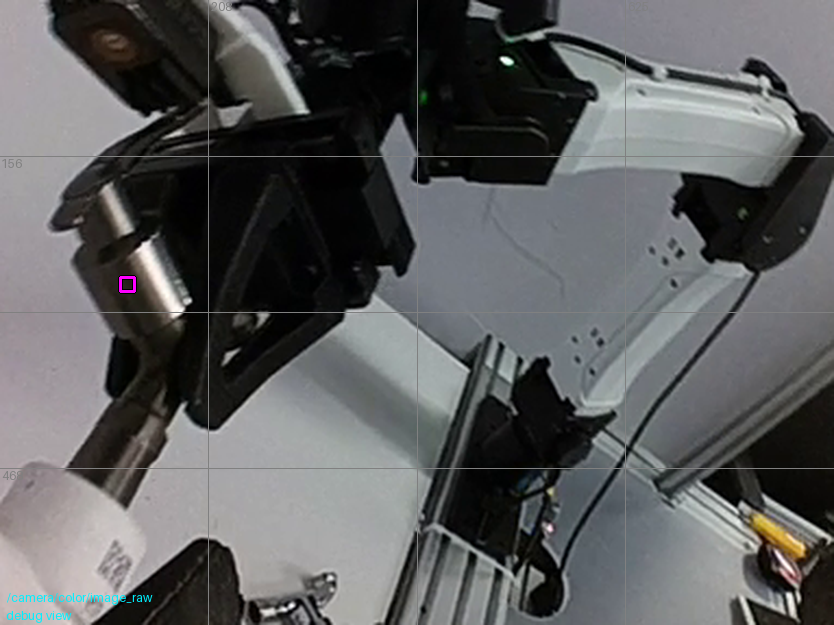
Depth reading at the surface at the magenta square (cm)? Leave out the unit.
17.5

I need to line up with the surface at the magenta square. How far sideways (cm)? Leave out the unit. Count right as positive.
-10.6

